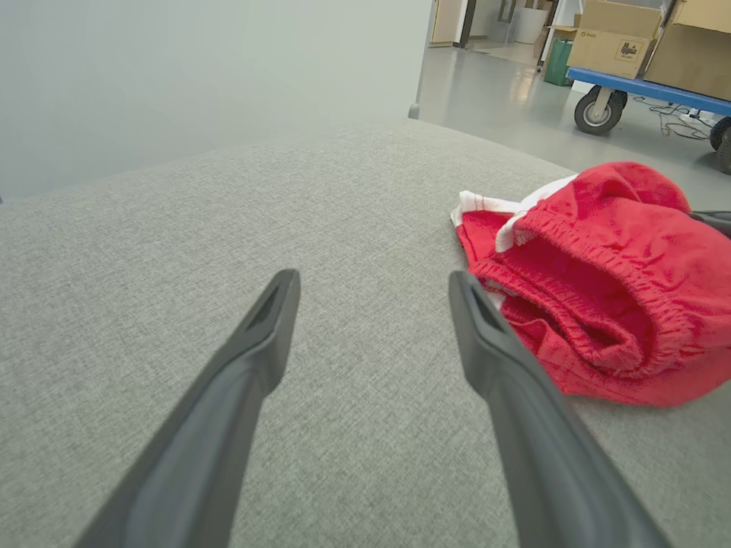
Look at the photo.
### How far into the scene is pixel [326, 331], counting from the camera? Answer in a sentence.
The distance from the camera to pixel [326, 331] is 0.184 m.

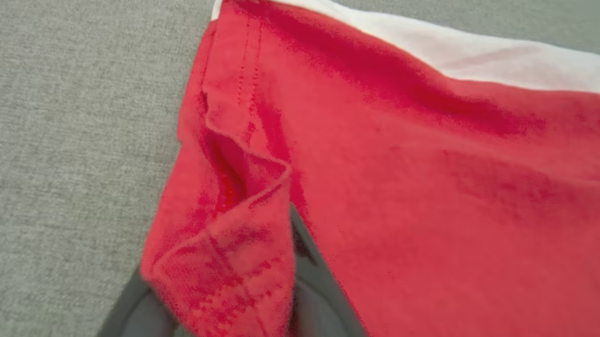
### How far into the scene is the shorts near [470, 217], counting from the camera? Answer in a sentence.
The distance from the camera to the shorts near [470, 217] is 0.137 m.

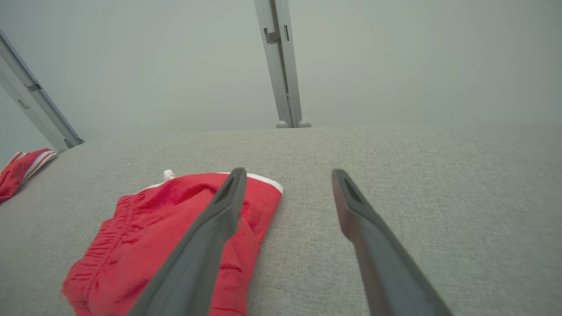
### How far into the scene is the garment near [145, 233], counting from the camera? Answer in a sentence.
The distance from the camera to the garment near [145, 233] is 0.152 m.

